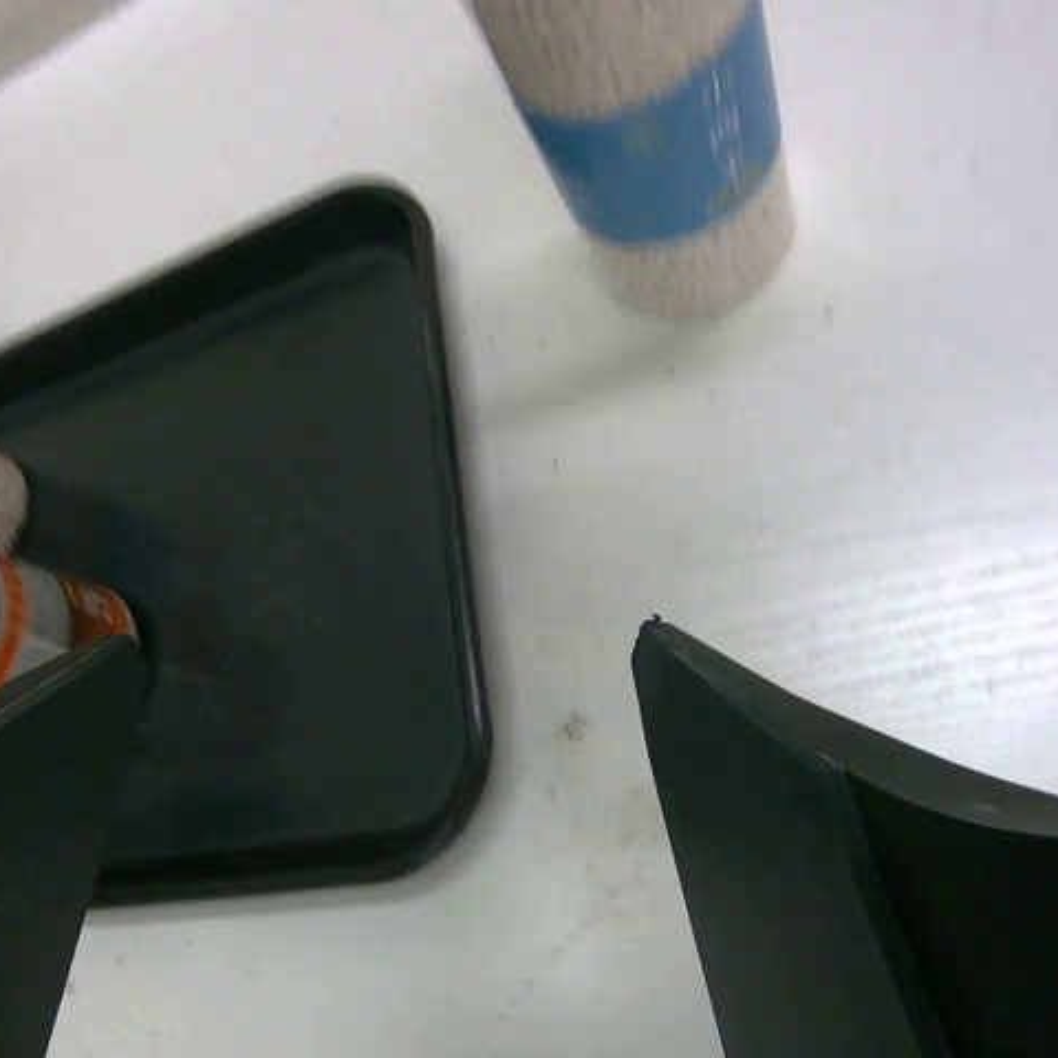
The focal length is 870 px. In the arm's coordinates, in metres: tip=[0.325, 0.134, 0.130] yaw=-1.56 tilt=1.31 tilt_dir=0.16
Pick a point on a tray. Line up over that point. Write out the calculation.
Tray: at (230, 435)
Spot straight below the gripper: (590, 740)
Offset right in the image ≈ -0.130 m
Offset up in the image ≈ 0.127 m
Image right, in the arm's axes = (cos(yaw), sin(yaw)) = (cos(-1.56), sin(-1.56)) = (0.011, -1.000)
Image up, in the arm's axes = (-sin(yaw), cos(yaw)) = (1.000, 0.011)
Move = offset right × image right + offset up × image up = -0.130 × (0.011, -1.000) + 0.127 × (1.000, 0.011) = (0.126, 0.131) m
Goal = tip + move = (0.325, 0.134) + (0.126, 0.131) = (0.451, 0.265) m
Distance to move = √(0.126² + 0.131²) = 0.182 m
Lined up already (within 0.02 m)? 0.182 ≥ 0.02, so no
